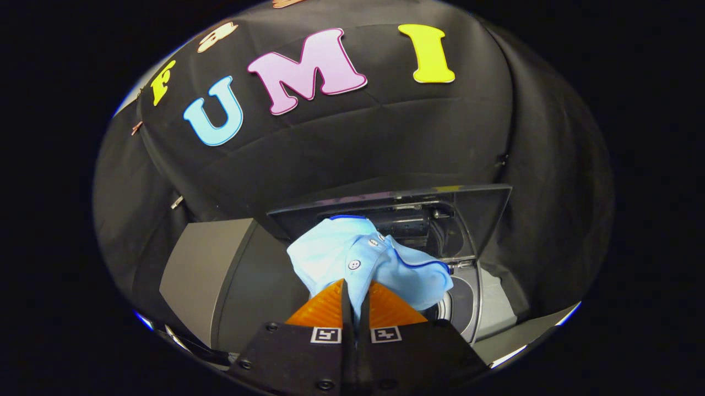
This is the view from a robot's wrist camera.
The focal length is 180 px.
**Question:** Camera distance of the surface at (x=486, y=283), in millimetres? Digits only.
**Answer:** 281

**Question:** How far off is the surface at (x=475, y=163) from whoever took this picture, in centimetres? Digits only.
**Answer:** 69.6

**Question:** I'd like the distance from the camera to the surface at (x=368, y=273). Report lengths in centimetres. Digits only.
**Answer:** 12.5

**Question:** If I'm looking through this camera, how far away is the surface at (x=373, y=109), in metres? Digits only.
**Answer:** 0.549

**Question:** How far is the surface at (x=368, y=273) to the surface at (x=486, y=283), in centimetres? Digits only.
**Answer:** 36.6

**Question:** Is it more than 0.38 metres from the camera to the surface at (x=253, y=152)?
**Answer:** yes

